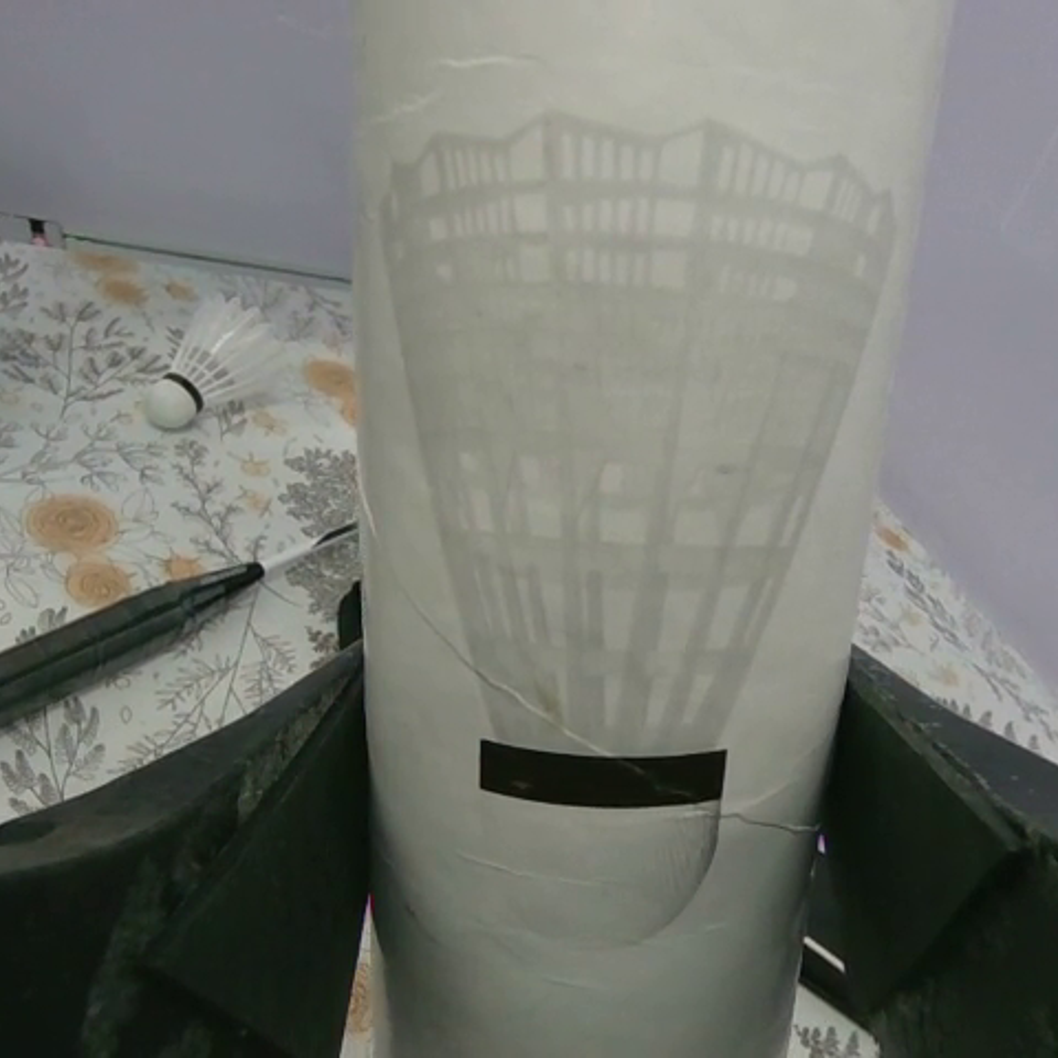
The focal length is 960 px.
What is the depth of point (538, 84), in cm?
8.0
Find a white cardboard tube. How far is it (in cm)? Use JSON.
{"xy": [644, 159], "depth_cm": 8.0}
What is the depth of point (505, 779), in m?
0.10
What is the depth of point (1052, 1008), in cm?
6.5
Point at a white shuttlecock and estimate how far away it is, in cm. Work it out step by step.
Location: (228, 358)
Edges: (177, 350), (250, 395)
Apparent size = sqrt((250 - 177)^2 + (395 - 350)^2) = 86 px
True size: about 4.6 cm
Distance = focal length * true size / apparent size = 960 * 4.6 / 86 = 51.3 cm
